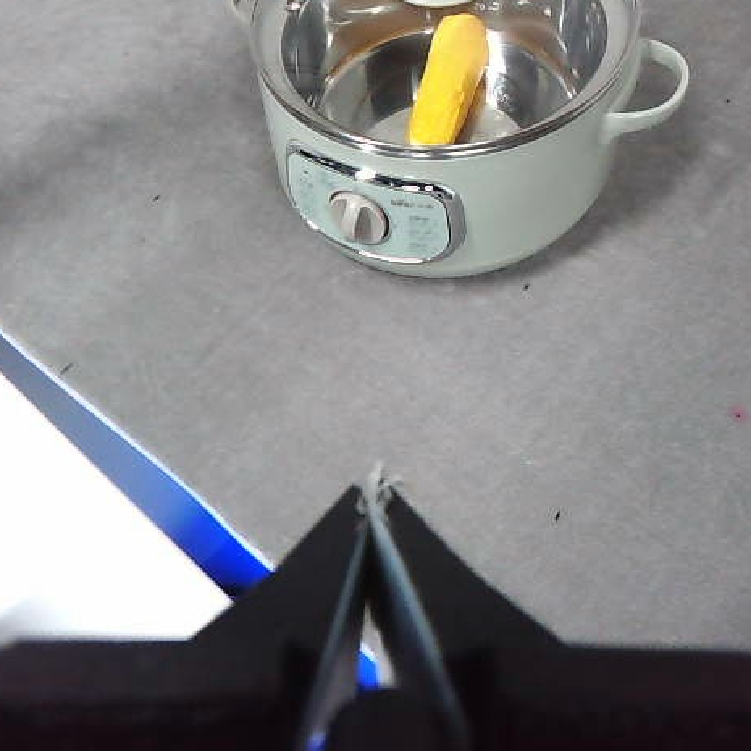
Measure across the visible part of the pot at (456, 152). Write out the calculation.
Real size ≈ 22.4 cm
Edge pixels: (267, 127), (646, 127)
Size in the image = 646 − 267 = 379 px
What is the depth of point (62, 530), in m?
0.450
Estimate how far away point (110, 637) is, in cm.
41.2
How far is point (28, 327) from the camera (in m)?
0.519
